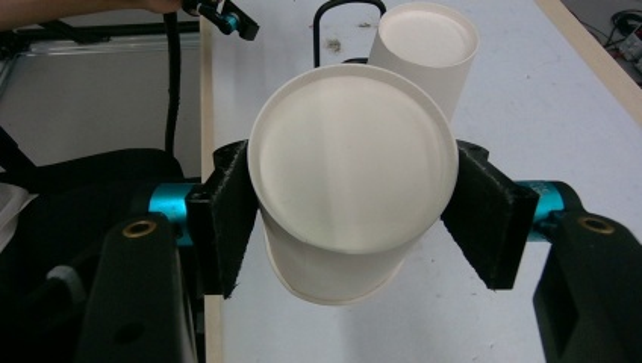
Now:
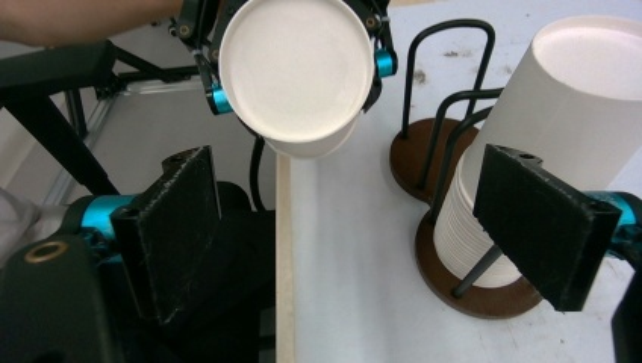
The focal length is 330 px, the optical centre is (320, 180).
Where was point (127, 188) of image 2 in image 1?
[45, 159]
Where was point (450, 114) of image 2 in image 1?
hidden
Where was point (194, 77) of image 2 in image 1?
[114, 39]
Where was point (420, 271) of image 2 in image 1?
hidden
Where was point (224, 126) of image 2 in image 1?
[148, 95]
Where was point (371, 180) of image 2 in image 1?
hidden
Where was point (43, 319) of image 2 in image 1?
on the gripper
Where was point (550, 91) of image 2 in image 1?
[390, 60]
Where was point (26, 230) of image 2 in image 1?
out of view
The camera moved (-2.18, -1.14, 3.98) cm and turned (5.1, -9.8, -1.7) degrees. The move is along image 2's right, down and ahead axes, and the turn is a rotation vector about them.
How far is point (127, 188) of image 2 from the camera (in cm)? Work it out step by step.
Same point in image 1: (45, 159)
Lens distortion: small
Corrected for the turn = (45, 159) rotated by (-5.1, 9.8, 1.7) degrees = (130, 183)
Disparity in y = 183 − 188 = -5 px, too small to triangulate
Depth by eye ≈ 120.9 cm
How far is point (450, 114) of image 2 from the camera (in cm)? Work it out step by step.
Same point in image 1: hidden, so can't triangulate
Depth by eye ≈ 37.9 cm
